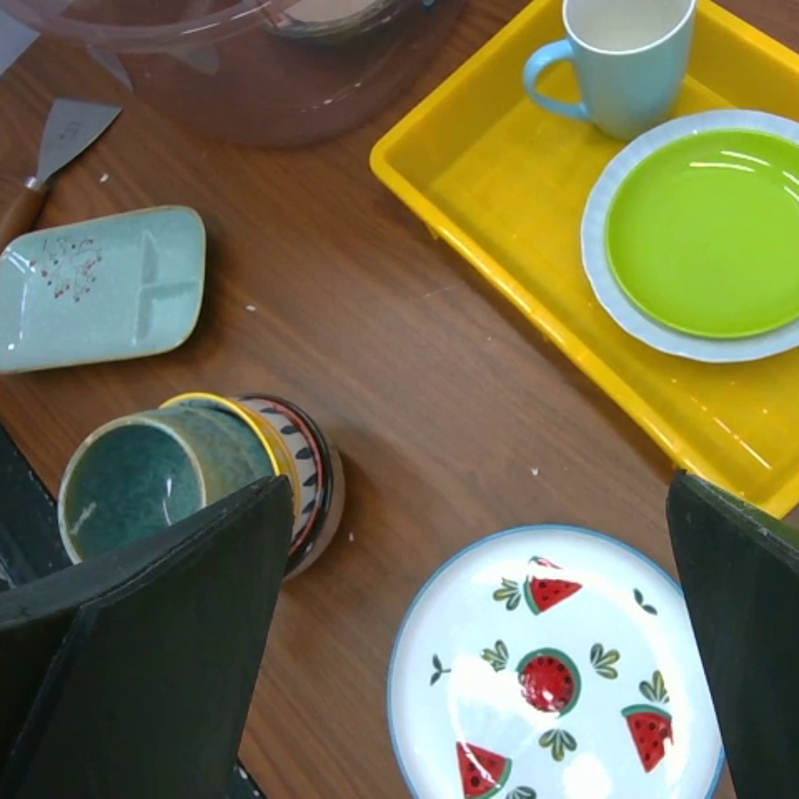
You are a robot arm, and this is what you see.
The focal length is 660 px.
Query: After a forward step of 200 millimeters, would the gripper's fingertips sit short of the pale blue cup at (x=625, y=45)?
Result: yes
Query: Given a maximum fingertip travel of 200 millimeters, is the small watermelon plate at (x=546, y=673) out of reach of the gripper?
Result: yes
Query: is the small watermelon plate at (x=546, y=673) down or up from the pale blue cup in the frame
Result: down
